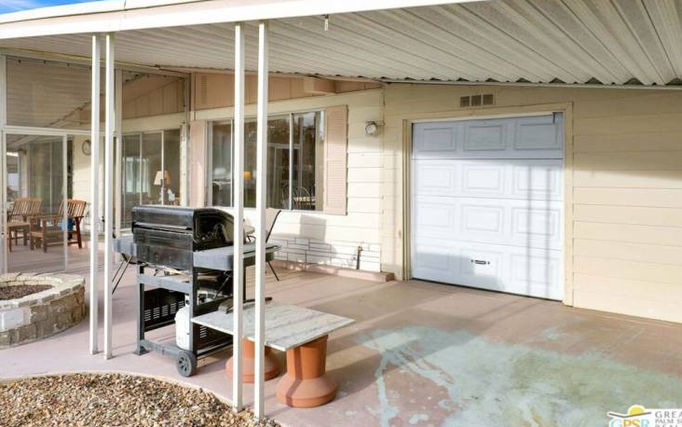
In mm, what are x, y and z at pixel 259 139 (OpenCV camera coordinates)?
(-449, -408, 2696)

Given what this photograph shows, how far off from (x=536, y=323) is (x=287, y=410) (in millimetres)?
2727

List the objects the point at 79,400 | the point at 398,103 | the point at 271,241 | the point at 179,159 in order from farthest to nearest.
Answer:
1. the point at 179,159
2. the point at 271,241
3. the point at 398,103
4. the point at 79,400

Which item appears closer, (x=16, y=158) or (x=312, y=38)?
(x=312, y=38)

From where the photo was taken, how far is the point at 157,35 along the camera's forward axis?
11.2ft

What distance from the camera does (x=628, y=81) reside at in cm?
444

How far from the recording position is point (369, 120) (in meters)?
6.47

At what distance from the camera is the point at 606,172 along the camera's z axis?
4.77 meters

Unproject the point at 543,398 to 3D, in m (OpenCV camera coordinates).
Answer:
(1.20, 1.10, 2.91)

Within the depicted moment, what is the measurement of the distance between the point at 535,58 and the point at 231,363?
307 centimetres

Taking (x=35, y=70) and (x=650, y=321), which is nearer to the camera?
(x=650, y=321)

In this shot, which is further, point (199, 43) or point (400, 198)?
point (400, 198)

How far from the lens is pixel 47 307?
13.0 ft

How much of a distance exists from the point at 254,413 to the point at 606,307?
149 inches

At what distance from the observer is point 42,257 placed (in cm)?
761

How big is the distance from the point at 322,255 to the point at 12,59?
4.69m

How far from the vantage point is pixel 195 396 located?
2.90 metres

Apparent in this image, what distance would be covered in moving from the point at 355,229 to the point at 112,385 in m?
4.03

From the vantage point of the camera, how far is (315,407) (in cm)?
275

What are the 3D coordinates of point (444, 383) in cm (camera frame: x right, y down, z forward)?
(66, 108, 311)

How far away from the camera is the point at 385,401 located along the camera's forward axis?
2846mm

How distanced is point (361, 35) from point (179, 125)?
20.9 ft

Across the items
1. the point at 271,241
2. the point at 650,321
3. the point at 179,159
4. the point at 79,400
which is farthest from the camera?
the point at 179,159
